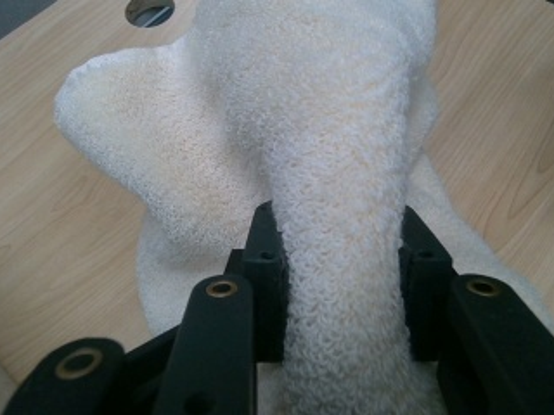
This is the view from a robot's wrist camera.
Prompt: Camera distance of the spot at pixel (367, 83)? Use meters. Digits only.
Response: 0.095

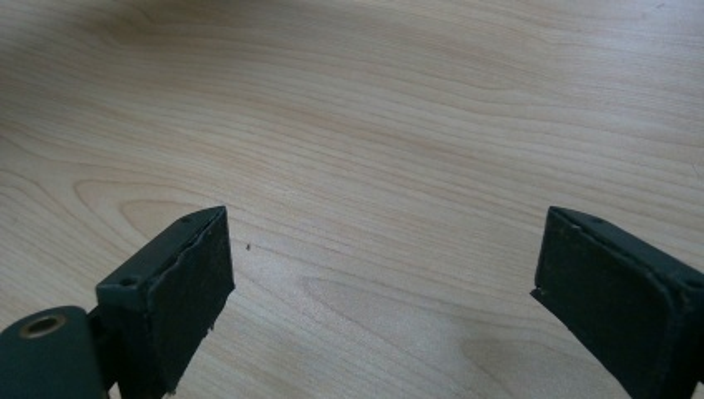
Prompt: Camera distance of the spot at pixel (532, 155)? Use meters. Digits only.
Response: 0.160

